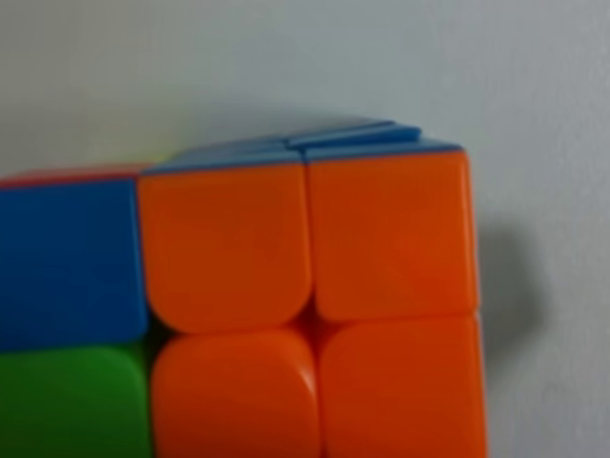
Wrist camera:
**offset fingertips→the cube seen at 308,277, gripper frame, all three axes**
0.3 centimetres to the left, 2.5 centimetres up, 2.3 centimetres back

